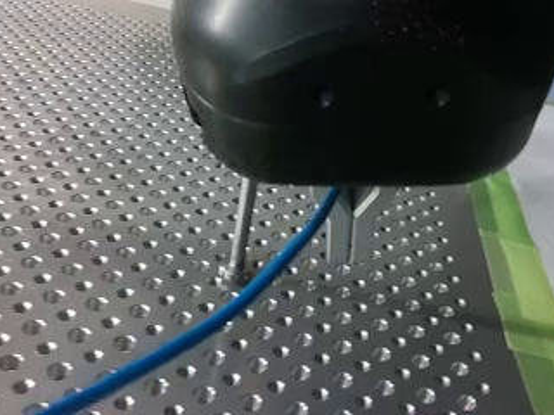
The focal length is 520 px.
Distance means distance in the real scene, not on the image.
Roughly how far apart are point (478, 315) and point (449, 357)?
1.69 inches

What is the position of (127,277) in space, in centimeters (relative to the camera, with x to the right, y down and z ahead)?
(-7.6, 3.6, 27.3)

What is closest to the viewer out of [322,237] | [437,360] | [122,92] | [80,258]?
[437,360]

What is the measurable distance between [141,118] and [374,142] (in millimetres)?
364

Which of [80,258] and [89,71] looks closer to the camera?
[80,258]

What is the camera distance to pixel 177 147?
392 mm

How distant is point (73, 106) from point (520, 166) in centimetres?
38.6

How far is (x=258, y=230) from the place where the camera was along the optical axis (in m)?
0.324

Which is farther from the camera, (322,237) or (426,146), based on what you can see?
(322,237)

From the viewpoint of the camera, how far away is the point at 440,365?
0.842 ft

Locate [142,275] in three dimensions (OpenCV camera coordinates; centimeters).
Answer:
(-6.9, 3.5, 27.6)

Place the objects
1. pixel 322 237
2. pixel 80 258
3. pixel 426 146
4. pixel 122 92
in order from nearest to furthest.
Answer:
pixel 426 146 < pixel 80 258 < pixel 322 237 < pixel 122 92

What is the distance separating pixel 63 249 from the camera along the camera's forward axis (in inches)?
11.16

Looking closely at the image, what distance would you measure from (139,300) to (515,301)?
216mm

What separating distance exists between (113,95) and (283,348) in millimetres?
285

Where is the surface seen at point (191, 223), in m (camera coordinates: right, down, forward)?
(-0.051, 0.010, 0.319)

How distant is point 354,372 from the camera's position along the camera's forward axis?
0.244 meters

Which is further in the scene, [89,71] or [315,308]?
[89,71]

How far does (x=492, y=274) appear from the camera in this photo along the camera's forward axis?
1.075 feet

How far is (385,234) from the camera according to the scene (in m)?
0.345

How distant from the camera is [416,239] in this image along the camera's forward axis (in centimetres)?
34.5

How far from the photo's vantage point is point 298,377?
24.1cm

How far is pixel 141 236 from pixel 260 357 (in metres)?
0.105
